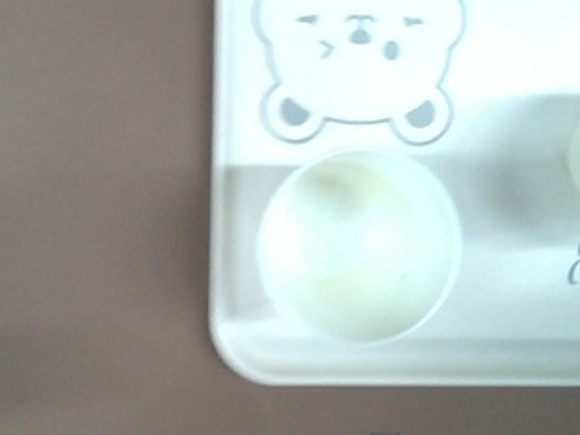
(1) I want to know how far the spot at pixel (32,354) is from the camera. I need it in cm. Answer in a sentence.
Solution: The camera sees the spot at pixel (32,354) at a depth of 34.7 cm.
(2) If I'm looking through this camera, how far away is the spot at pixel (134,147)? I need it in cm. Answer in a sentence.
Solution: From the lens, the spot at pixel (134,147) is about 34.5 cm away.
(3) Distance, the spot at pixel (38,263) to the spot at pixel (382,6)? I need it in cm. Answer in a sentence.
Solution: As the crow flies, the spot at pixel (38,263) to the spot at pixel (382,6) is 20.9 cm.
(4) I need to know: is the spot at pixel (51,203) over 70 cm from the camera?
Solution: No.
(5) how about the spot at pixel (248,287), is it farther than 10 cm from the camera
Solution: Yes.
